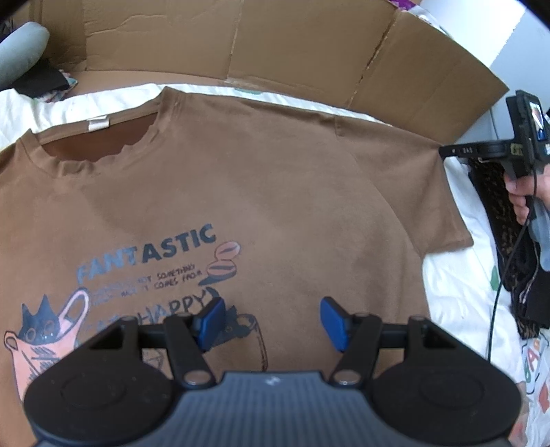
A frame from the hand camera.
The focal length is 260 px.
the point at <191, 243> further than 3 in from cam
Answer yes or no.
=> Yes
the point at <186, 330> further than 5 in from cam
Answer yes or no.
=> No
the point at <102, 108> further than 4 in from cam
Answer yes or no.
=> Yes
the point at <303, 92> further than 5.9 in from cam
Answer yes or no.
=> Yes
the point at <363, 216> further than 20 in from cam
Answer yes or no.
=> No
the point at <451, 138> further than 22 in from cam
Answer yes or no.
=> No
